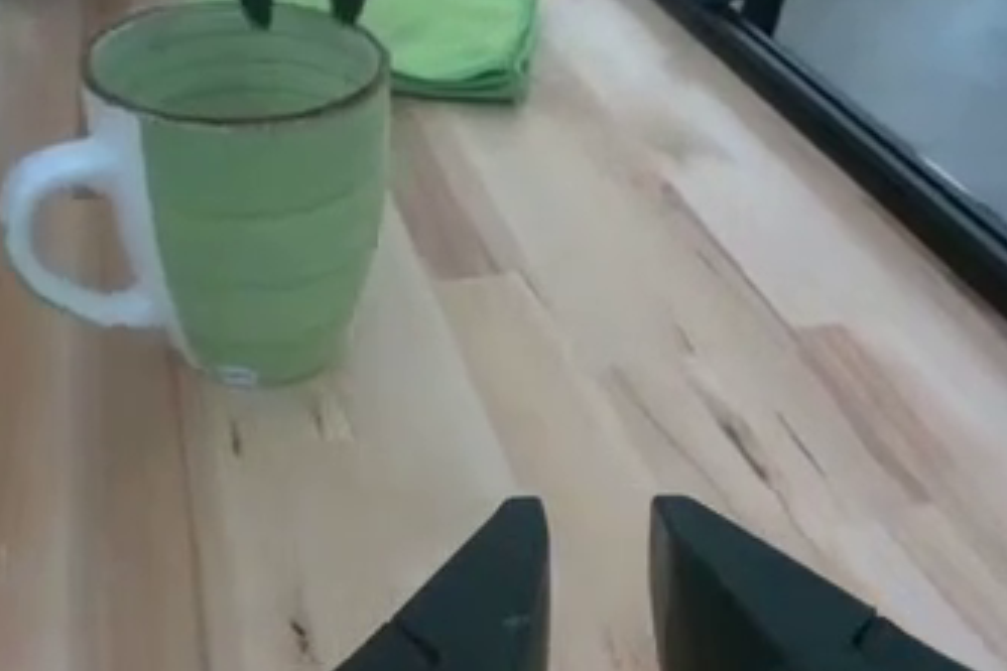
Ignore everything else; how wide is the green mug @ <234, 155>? Roughly 8.9 cm
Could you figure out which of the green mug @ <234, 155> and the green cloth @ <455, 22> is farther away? The green cloth
